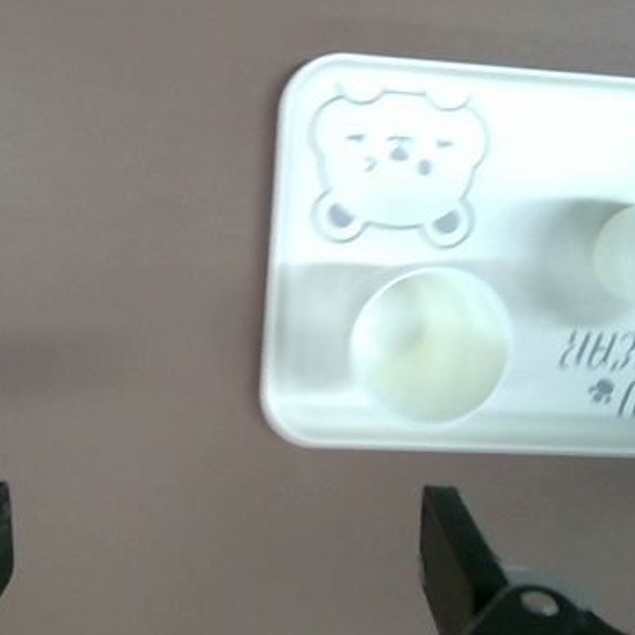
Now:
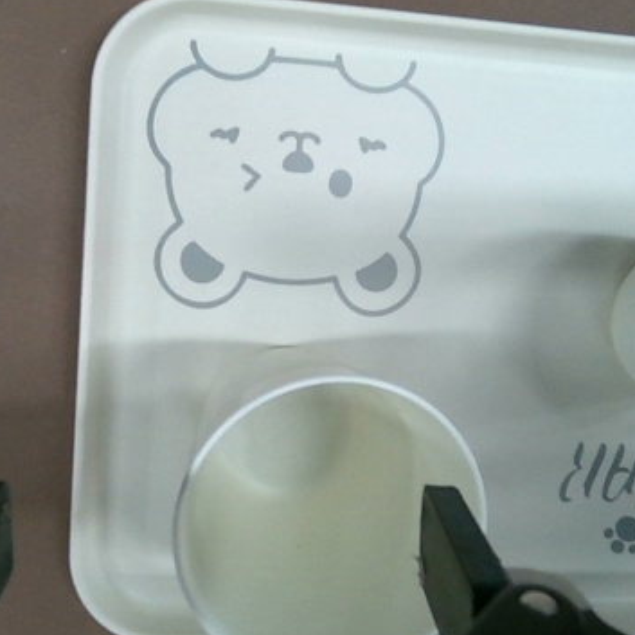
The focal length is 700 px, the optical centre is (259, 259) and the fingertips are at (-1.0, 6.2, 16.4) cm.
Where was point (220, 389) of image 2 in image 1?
[352, 293]
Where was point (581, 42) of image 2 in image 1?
[574, 80]
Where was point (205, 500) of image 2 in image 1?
[344, 360]
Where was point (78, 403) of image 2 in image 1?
[266, 302]
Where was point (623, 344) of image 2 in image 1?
[600, 267]
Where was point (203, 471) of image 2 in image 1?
[342, 342]
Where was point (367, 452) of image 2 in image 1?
[441, 331]
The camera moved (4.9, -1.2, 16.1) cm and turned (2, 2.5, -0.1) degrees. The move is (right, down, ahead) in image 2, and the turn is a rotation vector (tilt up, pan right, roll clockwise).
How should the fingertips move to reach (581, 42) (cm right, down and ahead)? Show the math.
Same point in image 1: (574, 80)
Lens distortion: small
Without the rotation = (574, 80) rotated by (-2, -2.5, 0.1) degrees = (536, 109)
Parallax in y = 109 - 42 = 67 px
Pixels from centre = 109 - 259 = -150 px
Depth = (focal length * move down - pixels from centre * move ahead) / parallax = (700 * (-1.2) - (-150) * 16.1) / 67 = (-840 - (-2415)) / 67 = 1575 / 67 = 23.5 cm
Right of the camera ≈ 11.0 cm
Down from the camera ≈ -7.4 cm
Offset = (right, down, depth) - fingertips = (11.0, -7.4, 23.5) - (-1.0, 6.2, 16.4) = (12.0, -13.6, 7.1) cm
Would closing now pinch that exact spot? no
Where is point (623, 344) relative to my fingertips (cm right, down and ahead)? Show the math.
Same point in image 1: (600, 267)
Lens distortion: small
Without the rotation = (600, 267) rotated by (-2, -2.5, 0.1) degrees = (563, 292)
Parallax in x = 563 - 623 = -60 px
Pixels from centre = 563 - 259 = 304 px
Depth = (focal length * move right - pixels from centre * move ahead) / parallax = (700 * 4.9 - 304 * 16.1) / (-60) = (3430 - 4894.4) / (-60) = -1464.4 / (-60) = 24.4 cm
Right of the camera ≈ 12.9 cm
Down from the camera ≈ 3.0 cm
Offset = (right, down, depth) - fingertips = (12.9, 3.0, 24.4) - (-1.0, 6.2, 16.4) = (13.9, -3.2, 8.0) cm
Would closing now pinch that exact spot? no
